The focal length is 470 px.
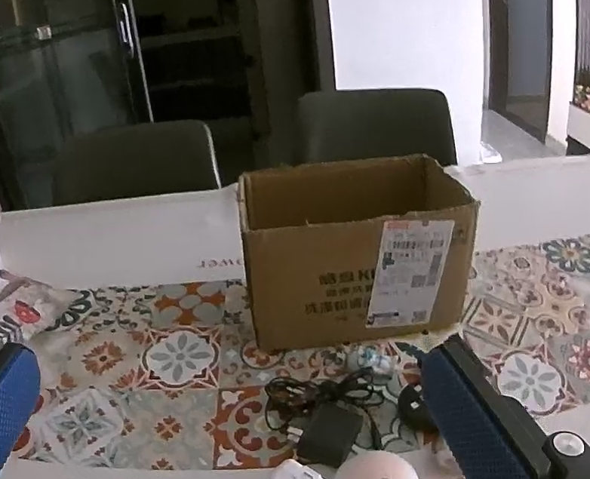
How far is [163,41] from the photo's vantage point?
6.769 ft

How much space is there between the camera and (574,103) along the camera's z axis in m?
2.447

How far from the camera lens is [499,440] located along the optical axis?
0.076 m

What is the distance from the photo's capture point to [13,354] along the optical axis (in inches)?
3.64

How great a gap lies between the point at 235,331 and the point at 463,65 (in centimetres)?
151.4

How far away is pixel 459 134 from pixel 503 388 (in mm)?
1526

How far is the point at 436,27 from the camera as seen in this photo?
5.024 ft

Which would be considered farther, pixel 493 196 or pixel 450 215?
pixel 493 196

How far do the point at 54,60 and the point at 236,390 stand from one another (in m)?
1.647

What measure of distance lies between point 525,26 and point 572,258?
3.550m

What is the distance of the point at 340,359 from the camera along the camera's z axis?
1.584 ft

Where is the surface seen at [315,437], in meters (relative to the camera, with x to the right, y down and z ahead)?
(0.021, 0.167, 0.368)

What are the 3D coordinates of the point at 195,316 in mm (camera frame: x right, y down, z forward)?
(-122, 96, 559)

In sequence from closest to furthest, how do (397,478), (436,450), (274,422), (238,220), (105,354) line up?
(397,478) → (436,450) → (274,422) → (105,354) → (238,220)

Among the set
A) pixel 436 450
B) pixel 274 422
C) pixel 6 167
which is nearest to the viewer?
pixel 436 450

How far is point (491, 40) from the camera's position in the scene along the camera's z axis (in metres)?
3.421

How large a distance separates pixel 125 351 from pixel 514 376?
1.423 feet

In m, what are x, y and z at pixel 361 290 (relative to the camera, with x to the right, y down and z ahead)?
(0.067, 0.051, 0.462)

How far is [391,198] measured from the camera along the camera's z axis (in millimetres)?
568

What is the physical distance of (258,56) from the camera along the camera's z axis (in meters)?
1.744

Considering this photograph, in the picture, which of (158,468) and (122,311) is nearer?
(158,468)

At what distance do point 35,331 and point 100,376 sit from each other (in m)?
0.120

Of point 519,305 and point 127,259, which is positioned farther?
point 127,259
